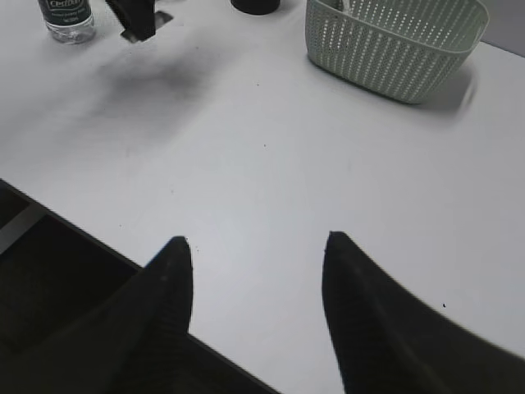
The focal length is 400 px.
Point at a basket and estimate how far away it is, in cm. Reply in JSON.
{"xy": [394, 42], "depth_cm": 44.1}
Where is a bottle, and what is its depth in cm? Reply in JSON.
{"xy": [66, 16], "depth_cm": 49.8}
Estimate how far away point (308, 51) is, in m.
0.528
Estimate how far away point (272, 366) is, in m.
0.309
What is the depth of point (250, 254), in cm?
36.3
